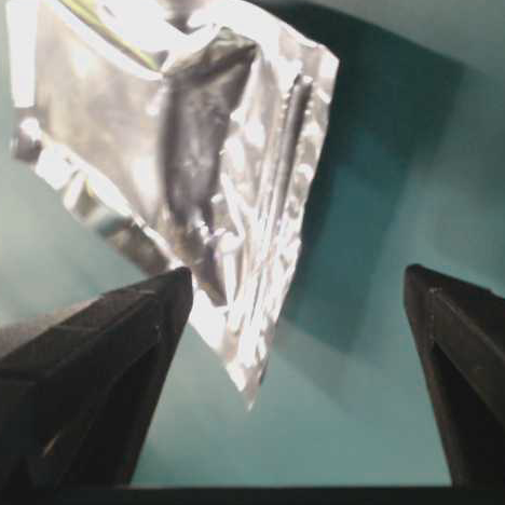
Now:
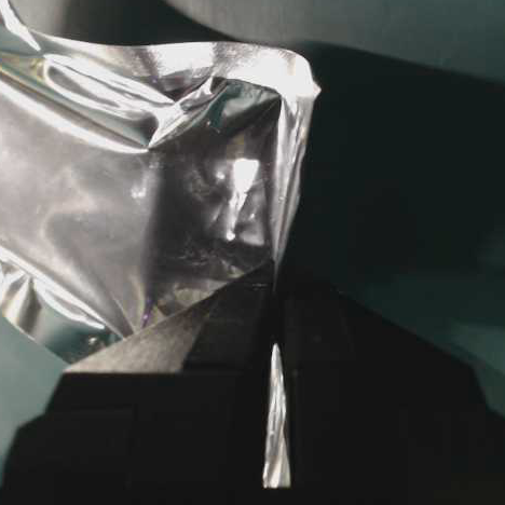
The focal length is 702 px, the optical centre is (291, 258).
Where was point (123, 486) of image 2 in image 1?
on the gripper
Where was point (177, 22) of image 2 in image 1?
out of view
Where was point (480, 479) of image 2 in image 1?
on the gripper
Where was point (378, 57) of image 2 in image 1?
[335, 12]
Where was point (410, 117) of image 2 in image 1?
[358, 62]
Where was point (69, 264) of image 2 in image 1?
[102, 166]
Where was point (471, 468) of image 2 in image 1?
on the gripper
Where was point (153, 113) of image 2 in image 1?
[165, 47]
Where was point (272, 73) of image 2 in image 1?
[255, 22]
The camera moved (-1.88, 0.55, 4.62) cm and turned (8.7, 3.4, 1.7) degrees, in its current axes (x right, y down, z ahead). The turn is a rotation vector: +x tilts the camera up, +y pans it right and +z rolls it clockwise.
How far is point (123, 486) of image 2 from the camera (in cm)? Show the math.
Match in image 1: it moves with the camera, so can't triangulate
Depth ≈ 7.8 cm
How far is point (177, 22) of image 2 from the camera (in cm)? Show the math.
Match in image 1: out of view, so can't triangulate
Depth ≈ 18.3 cm
